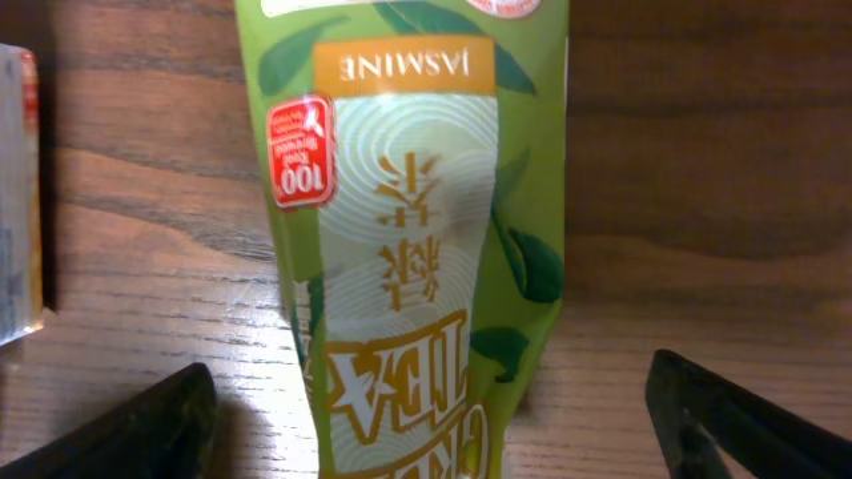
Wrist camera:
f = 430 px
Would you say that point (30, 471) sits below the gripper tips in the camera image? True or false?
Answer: True.
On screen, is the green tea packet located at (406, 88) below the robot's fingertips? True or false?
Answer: False.
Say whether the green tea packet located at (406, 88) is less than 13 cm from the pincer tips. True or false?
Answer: True.
